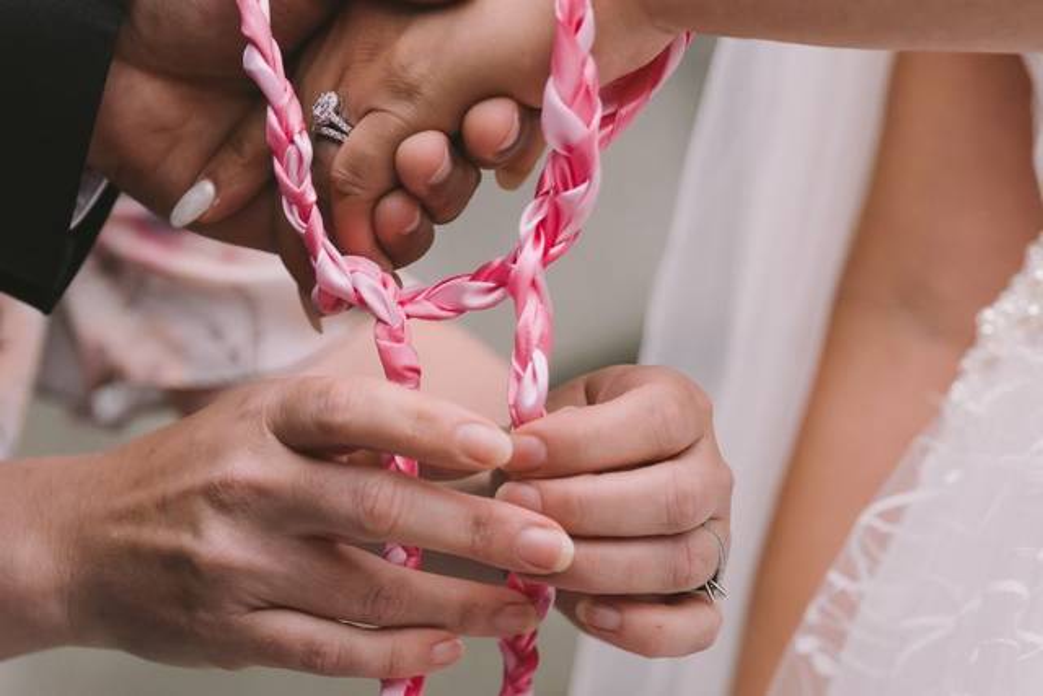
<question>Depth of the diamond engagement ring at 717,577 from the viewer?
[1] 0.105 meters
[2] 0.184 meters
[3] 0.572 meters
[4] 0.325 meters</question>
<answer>3</answer>
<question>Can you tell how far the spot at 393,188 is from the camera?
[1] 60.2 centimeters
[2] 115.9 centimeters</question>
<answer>1</answer>
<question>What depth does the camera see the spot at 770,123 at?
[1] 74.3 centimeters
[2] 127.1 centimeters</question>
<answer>1</answer>
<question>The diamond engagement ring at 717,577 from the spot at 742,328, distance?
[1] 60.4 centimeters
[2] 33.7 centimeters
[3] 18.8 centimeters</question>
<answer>3</answer>
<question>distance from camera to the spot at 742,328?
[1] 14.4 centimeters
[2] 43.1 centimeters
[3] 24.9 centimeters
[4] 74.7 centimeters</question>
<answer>4</answer>
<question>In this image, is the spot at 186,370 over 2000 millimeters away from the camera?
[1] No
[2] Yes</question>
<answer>1</answer>
